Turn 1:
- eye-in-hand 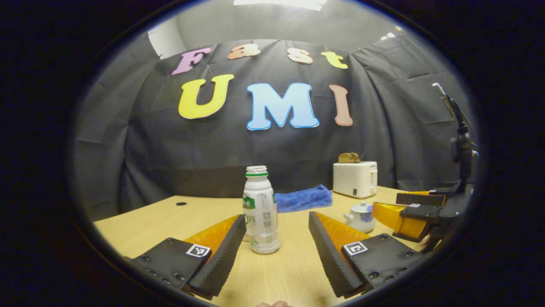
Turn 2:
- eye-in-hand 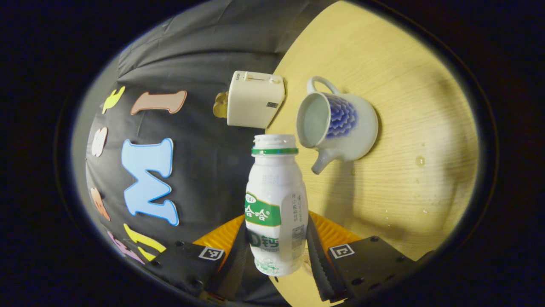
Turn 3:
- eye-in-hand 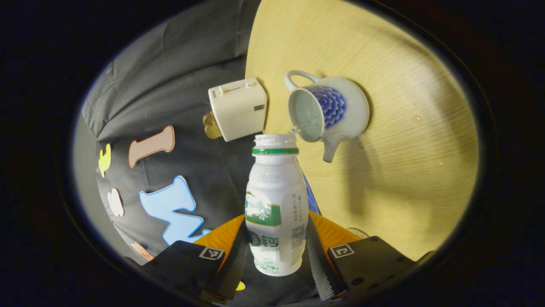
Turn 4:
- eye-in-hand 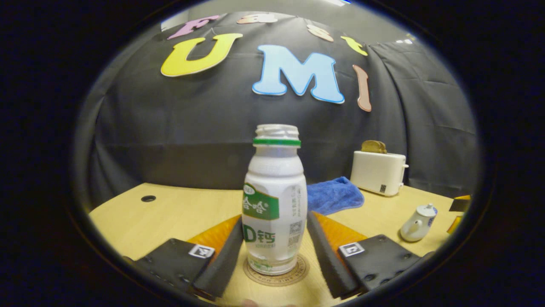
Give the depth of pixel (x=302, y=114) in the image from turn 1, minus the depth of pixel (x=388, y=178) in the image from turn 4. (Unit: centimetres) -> 33.7 centimetres
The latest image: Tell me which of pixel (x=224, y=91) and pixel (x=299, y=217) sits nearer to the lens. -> pixel (x=299, y=217)
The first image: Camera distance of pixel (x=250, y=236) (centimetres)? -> 21.7 centimetres
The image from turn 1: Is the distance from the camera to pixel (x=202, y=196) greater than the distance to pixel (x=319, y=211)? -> yes
